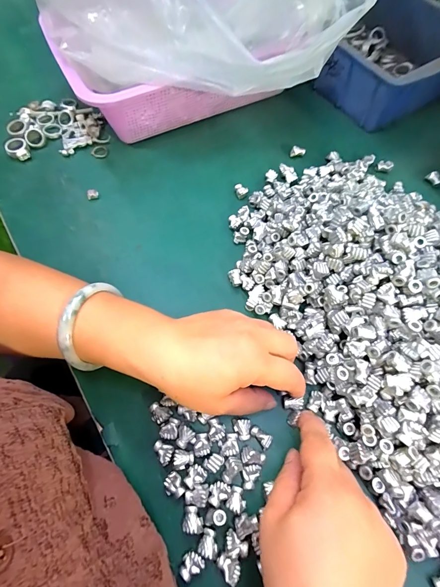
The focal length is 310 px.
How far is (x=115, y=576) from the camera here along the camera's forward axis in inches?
6.40

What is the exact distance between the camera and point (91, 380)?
269 millimetres

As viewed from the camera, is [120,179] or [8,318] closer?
[8,318]

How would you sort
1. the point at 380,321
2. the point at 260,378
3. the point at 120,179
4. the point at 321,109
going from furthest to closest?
the point at 321,109 > the point at 120,179 > the point at 380,321 > the point at 260,378

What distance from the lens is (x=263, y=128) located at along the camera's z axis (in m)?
0.42

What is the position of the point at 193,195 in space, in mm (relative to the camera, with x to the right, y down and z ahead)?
(-31, -117, 370)

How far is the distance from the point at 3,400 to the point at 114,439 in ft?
0.34

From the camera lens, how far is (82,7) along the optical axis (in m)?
0.29

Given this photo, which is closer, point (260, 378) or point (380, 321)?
point (260, 378)

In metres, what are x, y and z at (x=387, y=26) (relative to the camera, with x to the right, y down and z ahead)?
(0.252, -0.402, 0.467)

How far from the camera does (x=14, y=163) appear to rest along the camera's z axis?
1.267 feet

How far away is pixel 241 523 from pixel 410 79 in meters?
0.47

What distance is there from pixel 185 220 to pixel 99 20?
0.671 ft

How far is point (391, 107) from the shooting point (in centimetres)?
38.5

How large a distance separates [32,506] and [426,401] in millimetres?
250

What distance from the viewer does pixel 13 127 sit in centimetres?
39.4

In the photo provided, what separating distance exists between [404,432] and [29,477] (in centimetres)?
23.1

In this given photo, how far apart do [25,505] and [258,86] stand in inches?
14.60

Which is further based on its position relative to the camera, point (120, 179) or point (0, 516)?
point (120, 179)

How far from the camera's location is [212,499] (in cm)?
23.2

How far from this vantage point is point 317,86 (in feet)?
1.45

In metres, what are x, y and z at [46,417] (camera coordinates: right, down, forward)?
(-0.107, 0.077, 0.192)

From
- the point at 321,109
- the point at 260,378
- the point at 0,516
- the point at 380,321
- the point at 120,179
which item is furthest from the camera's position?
the point at 321,109
